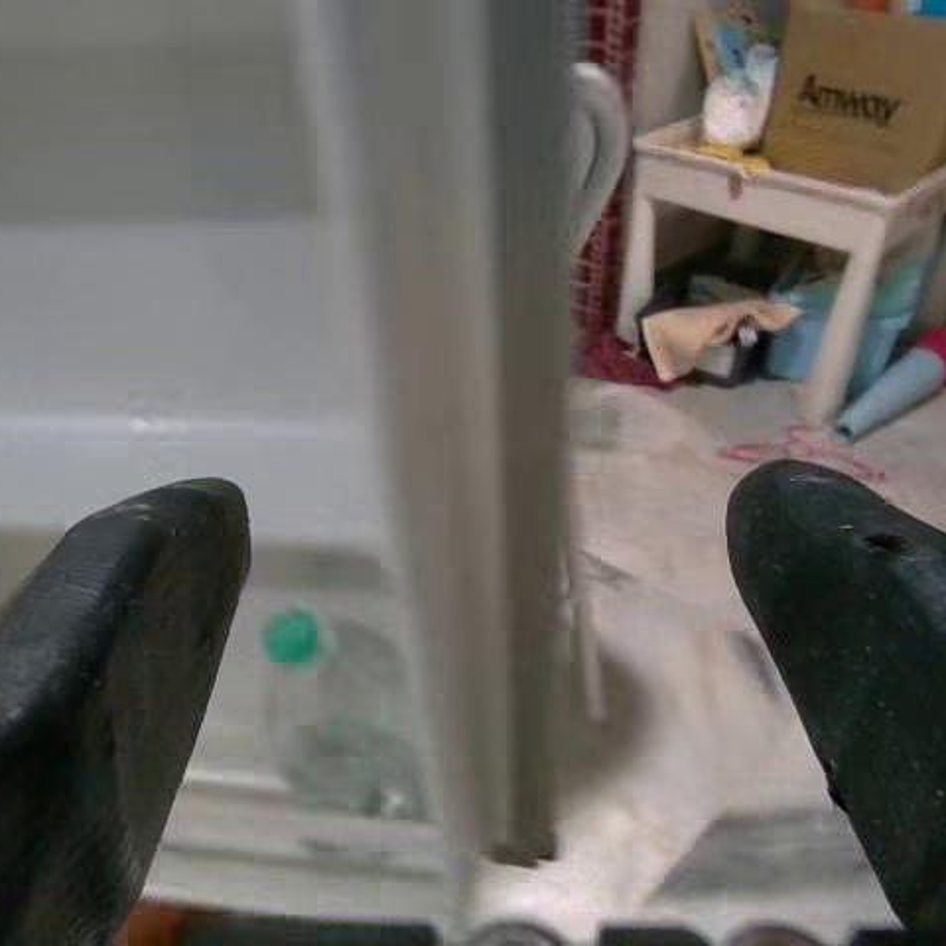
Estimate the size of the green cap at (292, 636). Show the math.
Physical size ≈ 3.3 cm
Edges: (263, 636), (320, 636)
Size in pixels = 320 − 263 = 57 px
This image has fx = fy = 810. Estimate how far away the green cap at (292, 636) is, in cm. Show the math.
Depth = focal length × physical size / size in pixels = 810 × 3.3 / 57 = 46.9 cm
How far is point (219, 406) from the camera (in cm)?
37.7
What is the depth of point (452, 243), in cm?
28.3
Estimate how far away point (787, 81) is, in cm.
137.5
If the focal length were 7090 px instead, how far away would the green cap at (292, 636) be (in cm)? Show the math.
Depth = focal length × physical size / size in pixels = 7090 × 3.3 / 57 = 410.5 cm
